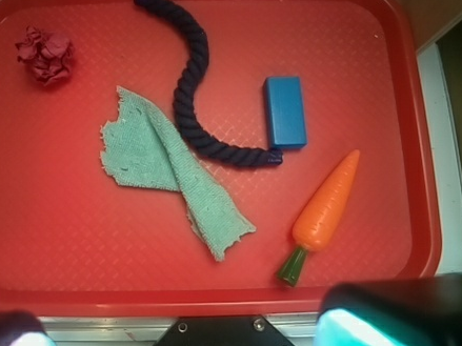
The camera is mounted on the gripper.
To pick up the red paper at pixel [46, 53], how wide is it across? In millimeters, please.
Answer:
approximately 47 millimeters
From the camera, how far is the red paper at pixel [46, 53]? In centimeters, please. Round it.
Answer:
approximately 30 centimeters
